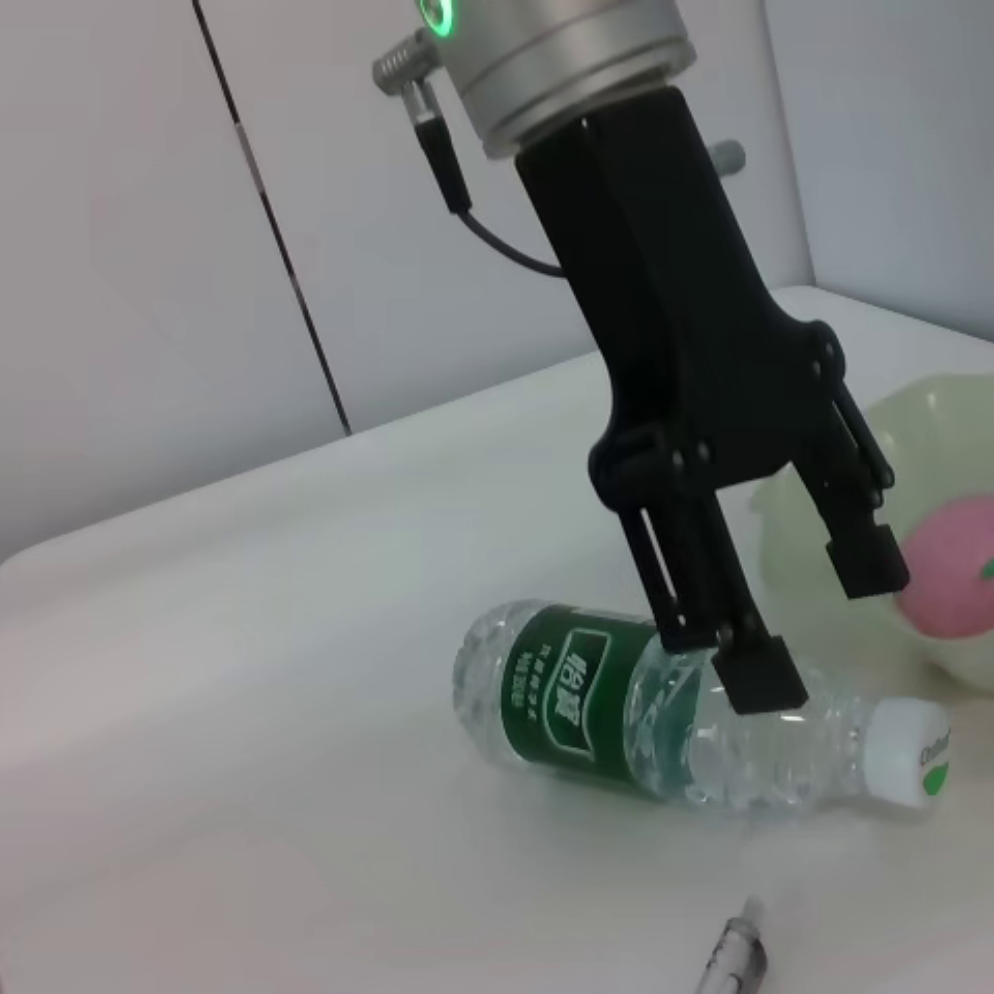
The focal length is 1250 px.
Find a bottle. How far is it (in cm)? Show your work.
Position in the image: (684, 715)
Edge pixels: (453, 665), (947, 775)
Size in the image = √((947 − 453)² + (775 − 665)²) = 506 px
Physical size ≈ 18.0 cm
Distance from the camera = focal length × physical size ÷ size in the image = 1250 × 18.0 ÷ 506 = 44.5 cm
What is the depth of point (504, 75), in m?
0.307
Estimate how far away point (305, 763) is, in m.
0.514
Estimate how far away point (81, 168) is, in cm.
77.9
